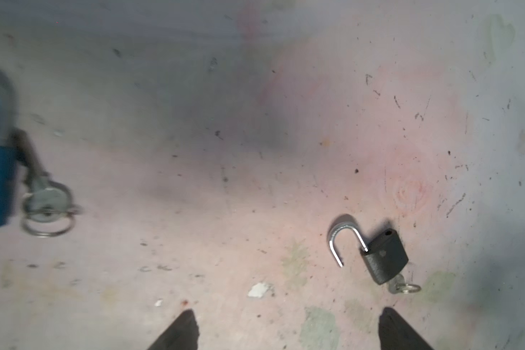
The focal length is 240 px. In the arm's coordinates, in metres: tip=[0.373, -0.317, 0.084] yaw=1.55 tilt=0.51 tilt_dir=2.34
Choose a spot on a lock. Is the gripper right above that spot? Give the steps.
Lock: at (384, 255)
Where the gripper would land: (243, 251)
Error right in the picture ~ 0.103 m
Error up in the picture ~ -0.012 m
Picture right, in the arm's axes = (cos(yaw), sin(yaw)) = (cos(1.55), sin(1.55)) = (0.021, 1.000)
Picture up, in the arm's axes = (-sin(yaw), cos(yaw)) = (-1.000, 0.021)
Move = error right * picture right + error up * picture up = 0.103 * (0.021, 1.000) + (-0.012) * (-1.000, 0.021) = (0.014, 0.103) m
New position = tip + move = (0.373, -0.317) + (0.014, 0.103) = (0.387, -0.214) m
Distance to move = sqrt(0.014**2 + 0.103**2) = 0.104 m
Lined up (within 0.02 m)? 0.104 >= 0.02, so no
